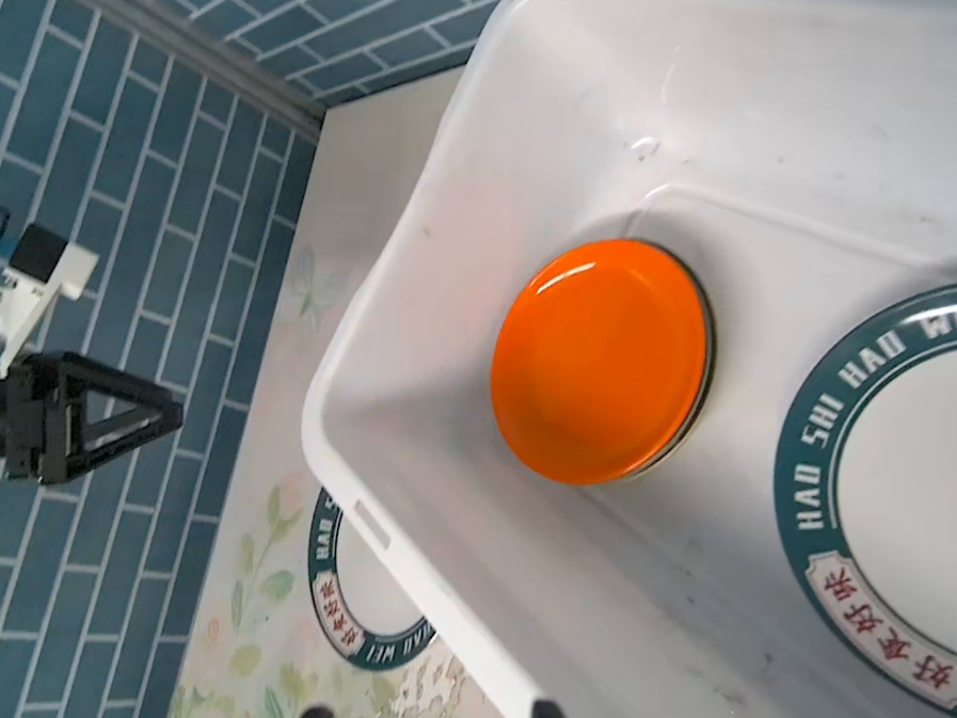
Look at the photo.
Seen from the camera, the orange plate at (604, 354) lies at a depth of 459 millimetres.
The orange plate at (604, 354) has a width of 140 millimetres.
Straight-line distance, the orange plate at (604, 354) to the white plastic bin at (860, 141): 178 millimetres.
